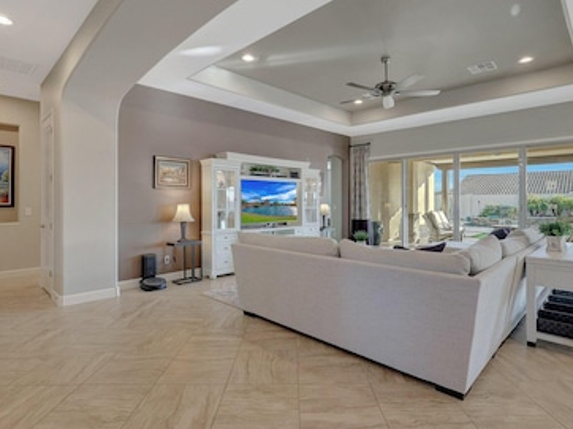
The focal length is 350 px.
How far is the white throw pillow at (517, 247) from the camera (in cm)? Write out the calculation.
Edges: (501, 244), (531, 244)
Physical span: about 24.7 cm
Span in the image = 531 - 501 = 30 px
Distance from the camera = focal length * physical span / span in the image = 350 * 24.7 / 30 = 288.2 cm
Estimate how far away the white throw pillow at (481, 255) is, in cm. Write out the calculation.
Edges: (468, 262), (501, 244)
Physical span: about 25.0 cm
Span in the image = sqrt((501 - 468)^2 + (262 - 244)^2) = 38 px
Distance from the camera = focal length * physical span / span in the image = 350 * 25.0 / 38 = 230.3 cm
